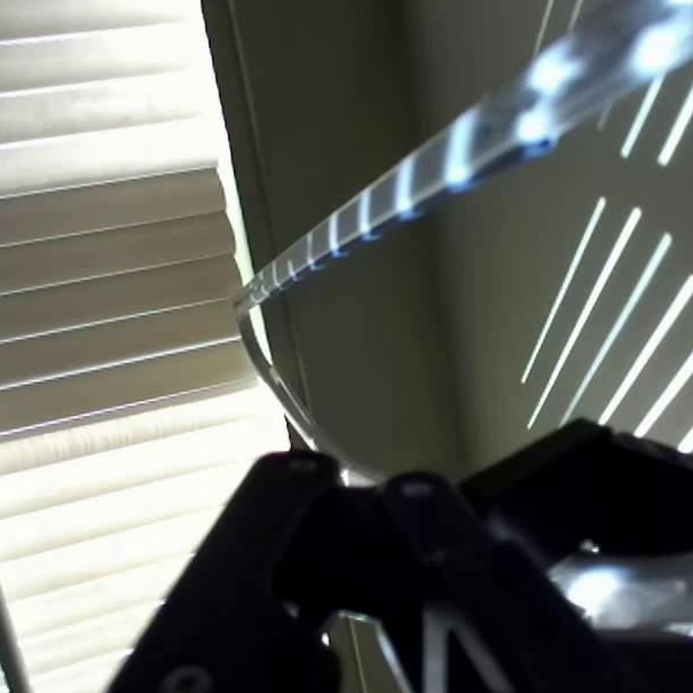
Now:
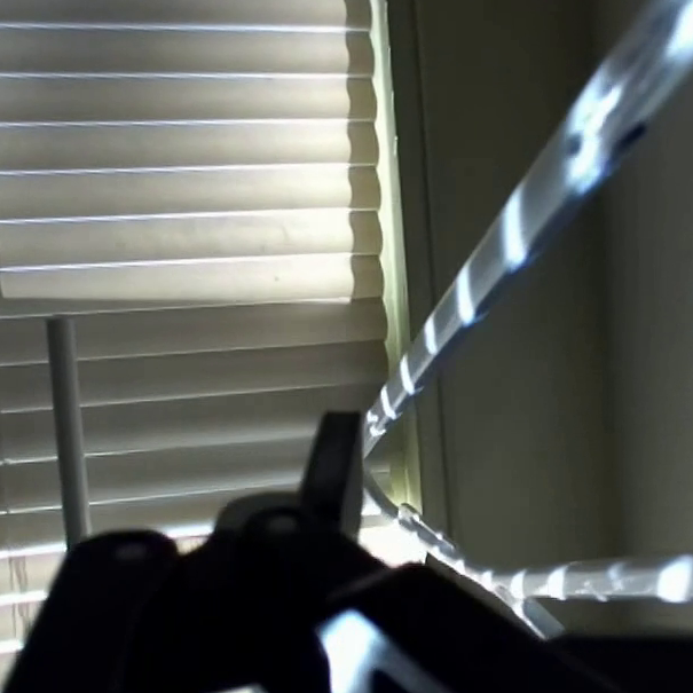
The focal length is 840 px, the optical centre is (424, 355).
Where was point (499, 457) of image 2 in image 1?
[343, 314]
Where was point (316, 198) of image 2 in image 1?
[133, 65]
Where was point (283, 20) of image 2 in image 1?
out of view
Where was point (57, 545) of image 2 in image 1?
out of view
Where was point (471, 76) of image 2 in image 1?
out of view
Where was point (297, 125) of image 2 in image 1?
out of view
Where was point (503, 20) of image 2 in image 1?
out of view
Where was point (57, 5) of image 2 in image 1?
out of view
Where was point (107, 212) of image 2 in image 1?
out of view
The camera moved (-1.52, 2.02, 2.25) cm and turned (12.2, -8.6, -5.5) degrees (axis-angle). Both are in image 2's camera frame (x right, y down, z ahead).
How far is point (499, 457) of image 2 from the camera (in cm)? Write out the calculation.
In image 1: (343, 314)
Lens distortion: small
Without the rotation = (343, 314) rotated by (-12.2, 8.6, 5.5) degrees = (465, 492)
Disparity in y = 492 − 457 = 35 px
Pixels from centre = 492 − 355 = 137 px
Depth = (focal length × move down − pixels from centre × move ahead) / disparity = (840 × 2.02 − 137 × 2.25) / 35 = (1696.8 − 308.25) / 35 = 1388.55 / 35 = 39.7 cm
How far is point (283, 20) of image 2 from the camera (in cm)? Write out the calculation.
In image 1: out of view, so can't triangulate
Estimated depth ≈ 40.6 cm
